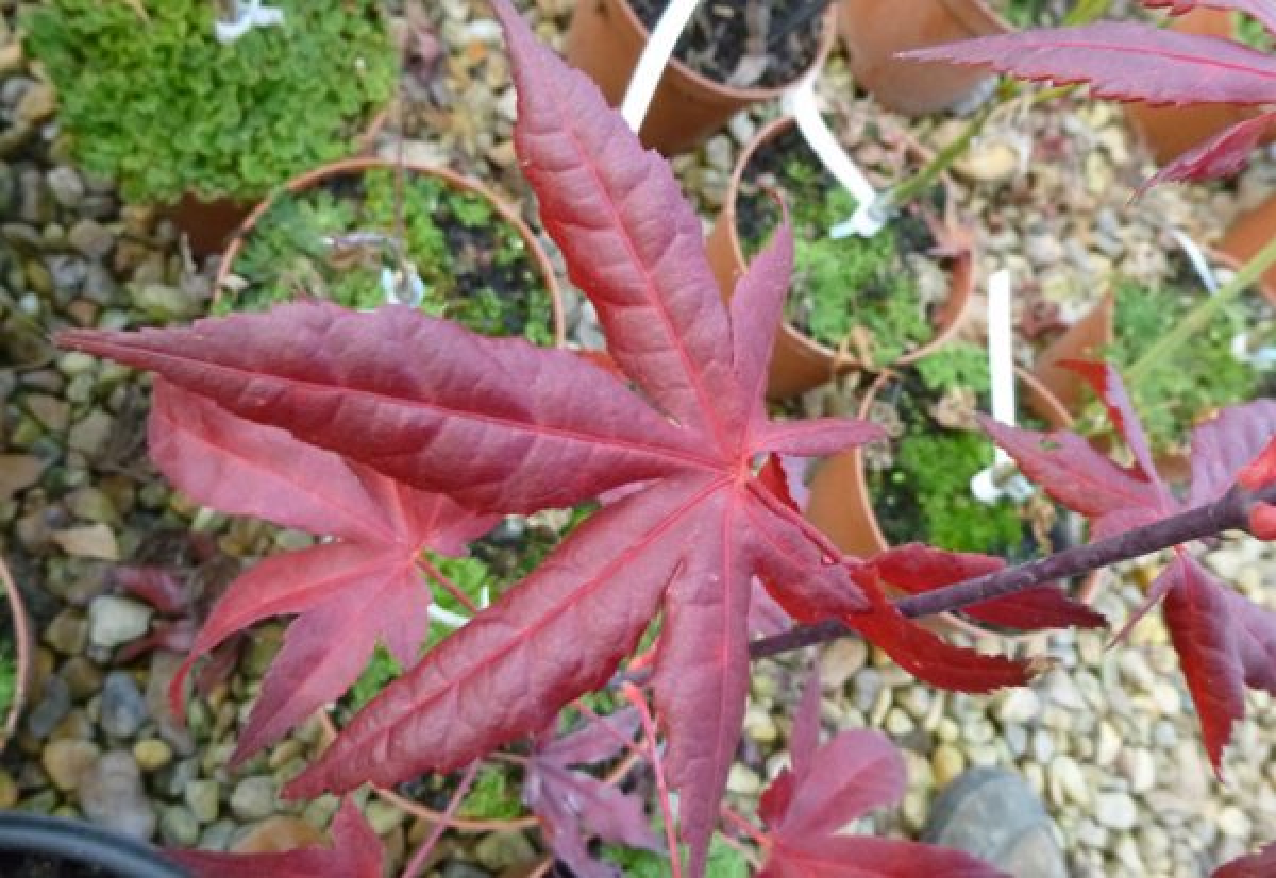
**The young red leaf at (307, 577): how wide?**
around 8.0 cm

**Guess how far the terracotta pot at (426, 171) is from the lens.**
around 50.8 cm

**Camera distance of the young red leaf at (307, 577)?**
around 36.2 cm

